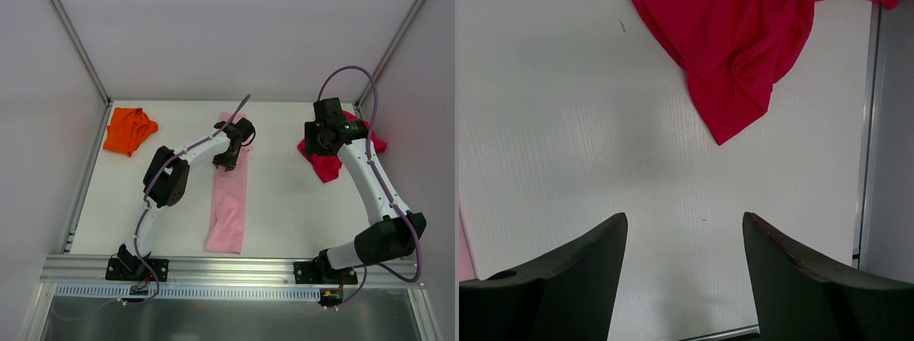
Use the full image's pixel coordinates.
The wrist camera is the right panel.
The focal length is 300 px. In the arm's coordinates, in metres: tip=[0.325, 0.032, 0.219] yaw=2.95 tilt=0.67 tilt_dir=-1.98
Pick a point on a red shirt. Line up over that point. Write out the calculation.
Red shirt: pixel (734, 52)
Spot straight below the gripper: (655, 159)
Error right in the image ≈ 0.085 m
Error up in the image ≈ 0.116 m
Image right, in the arm's axes = (cos(yaw), sin(yaw)) = (cos(2.95), sin(2.95)) = (-0.982, 0.190)
Image up, in the arm's axes = (-sin(yaw), cos(yaw)) = (-0.190, -0.982)
Move = error right × image right + error up × image up = 0.085 × (-0.982, 0.190) + 0.116 × (-0.190, -0.982) = (-0.106, -0.098) m
Target = tip + move = (0.325, 0.032) + (-0.106, -0.098) = (0.219, -0.066) m
Distance to move = √((-0.106)² + (-0.098)²) = 0.144 m
Already lined up (within 0.02 m)? 0.144 ≥ 0.02, so no
